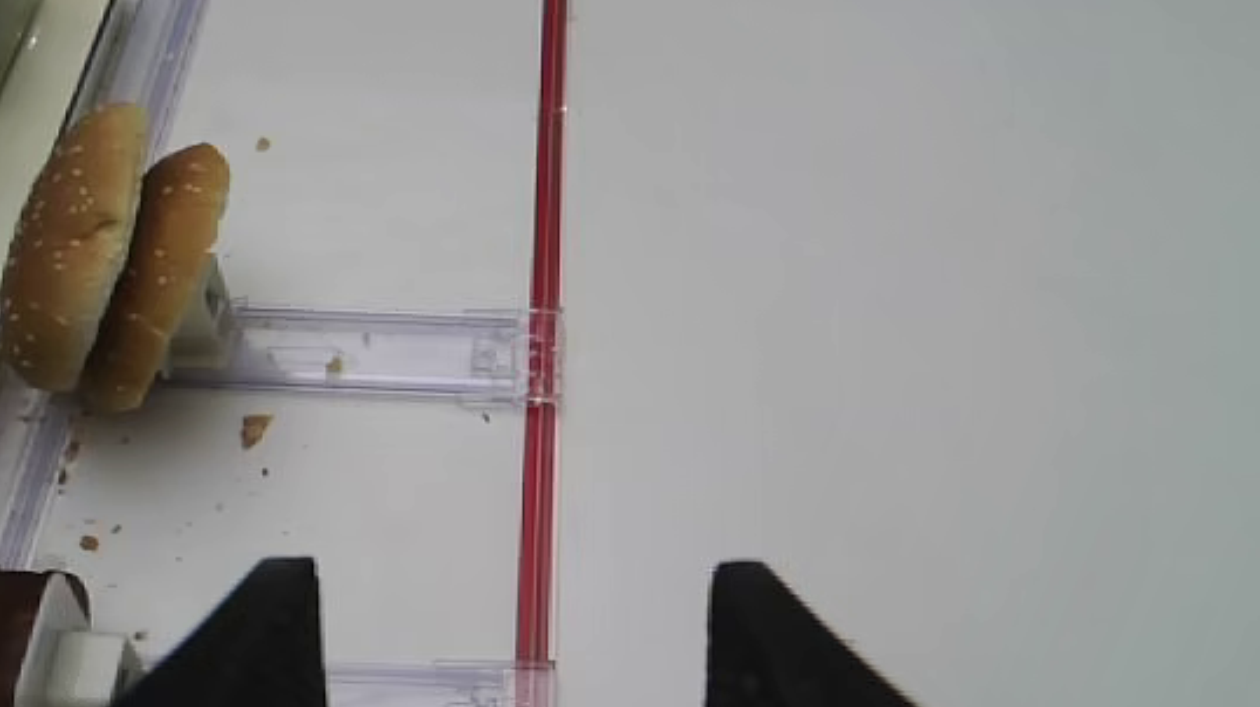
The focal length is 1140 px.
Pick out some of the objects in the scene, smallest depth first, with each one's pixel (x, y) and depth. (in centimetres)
- bread bun: [69, 249], 32.0 cm
- bread bun: [186, 193], 34.2 cm
- clear plastic rail: [488, 359], 41.0 cm

